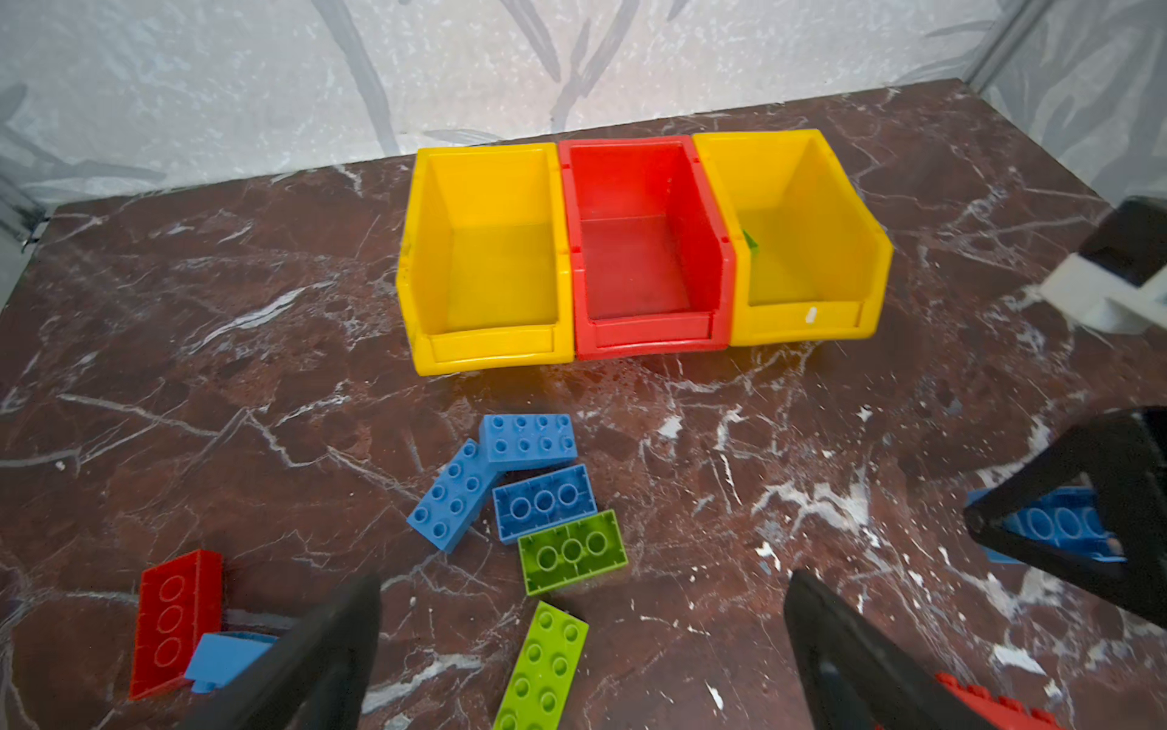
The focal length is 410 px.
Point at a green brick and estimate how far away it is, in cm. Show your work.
Location: (553, 647)
Edge pixels: (515, 664), (570, 684)
Span in the image = √((570 − 515)² + (684 − 664)²) = 59 px
Real span ≈ 3.2 cm
Distance from the camera = focal length × real span ÷ span in the image = 410 × 3.2 ÷ 59 = 22.2 cm
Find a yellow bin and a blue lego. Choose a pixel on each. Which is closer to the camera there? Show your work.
Yellow bin: at (812, 247), depth ≈ 38.2 cm
Blue lego: at (549, 500), depth ≈ 27.7 cm
Compare the depths: 27.7 < 38.2
Closer: blue lego
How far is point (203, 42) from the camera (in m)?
0.381
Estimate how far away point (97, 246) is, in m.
0.401
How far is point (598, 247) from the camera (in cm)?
40.3
